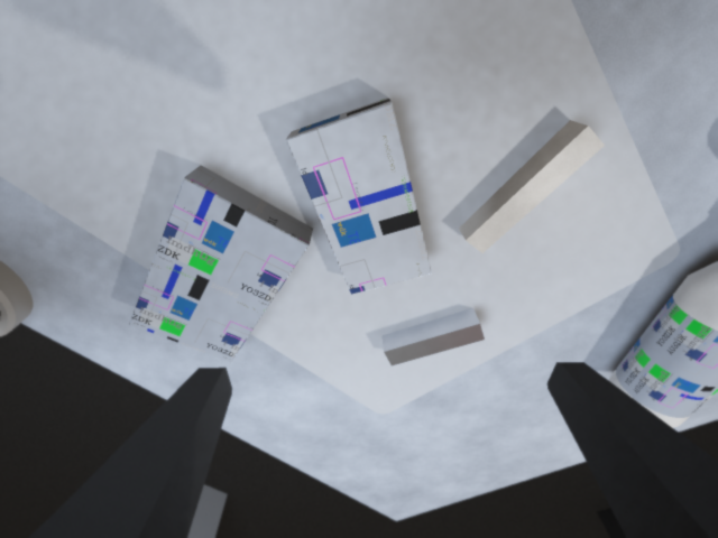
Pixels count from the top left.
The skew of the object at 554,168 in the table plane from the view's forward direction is 38°.
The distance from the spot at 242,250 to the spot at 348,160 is 0.09 m.
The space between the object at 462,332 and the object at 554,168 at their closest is 0.07 m.
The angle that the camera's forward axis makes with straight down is 34°.
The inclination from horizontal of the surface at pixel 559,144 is 89°.
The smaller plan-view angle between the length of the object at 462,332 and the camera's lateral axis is 23°.
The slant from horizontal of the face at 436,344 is 0°.
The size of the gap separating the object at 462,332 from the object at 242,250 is 0.11 m.
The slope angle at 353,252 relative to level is 0°.
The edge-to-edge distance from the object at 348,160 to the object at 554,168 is 0.03 m.
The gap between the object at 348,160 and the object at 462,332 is 0.07 m.
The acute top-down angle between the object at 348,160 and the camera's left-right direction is 72°.
